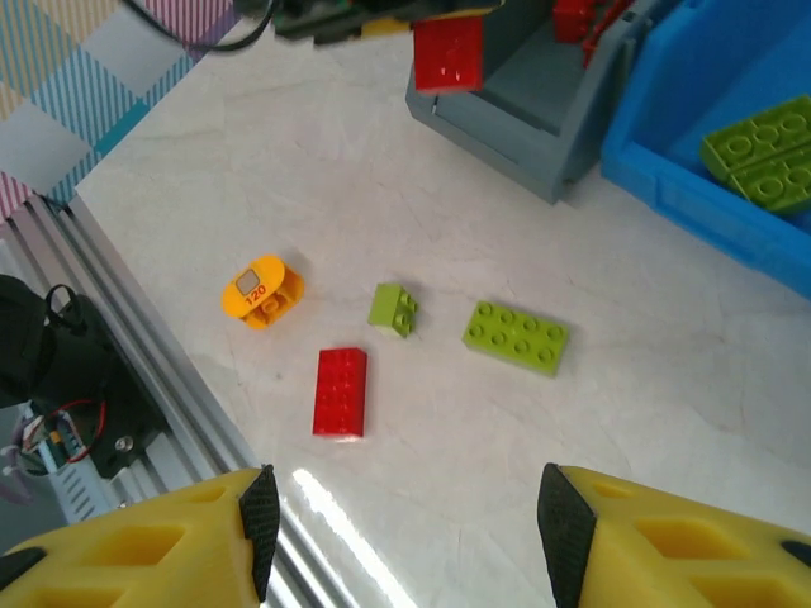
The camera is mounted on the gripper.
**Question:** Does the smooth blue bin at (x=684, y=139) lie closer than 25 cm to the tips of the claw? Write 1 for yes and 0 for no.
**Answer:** 0

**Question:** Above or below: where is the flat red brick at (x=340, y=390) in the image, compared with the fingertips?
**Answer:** In the image, the flat red brick at (x=340, y=390) is above the fingertips.

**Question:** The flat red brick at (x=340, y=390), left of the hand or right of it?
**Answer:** Easy: left.

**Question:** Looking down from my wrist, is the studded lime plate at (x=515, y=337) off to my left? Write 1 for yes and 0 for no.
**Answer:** 0

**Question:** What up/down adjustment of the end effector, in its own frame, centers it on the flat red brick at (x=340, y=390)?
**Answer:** Move the gripper 14 cm down.

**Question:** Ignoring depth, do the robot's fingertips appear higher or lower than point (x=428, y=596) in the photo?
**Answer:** The robot's fingertips are higher in the photo.

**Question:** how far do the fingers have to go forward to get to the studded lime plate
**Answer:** 22 cm ahead.

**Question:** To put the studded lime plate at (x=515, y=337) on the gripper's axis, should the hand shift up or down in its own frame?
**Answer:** Move the gripper down.

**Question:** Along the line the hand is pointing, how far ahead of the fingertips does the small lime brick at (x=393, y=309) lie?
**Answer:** Looks like 25 cm.

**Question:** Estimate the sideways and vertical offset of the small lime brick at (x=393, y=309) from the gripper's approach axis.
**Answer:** Shift 1 cm left and 9 cm down.

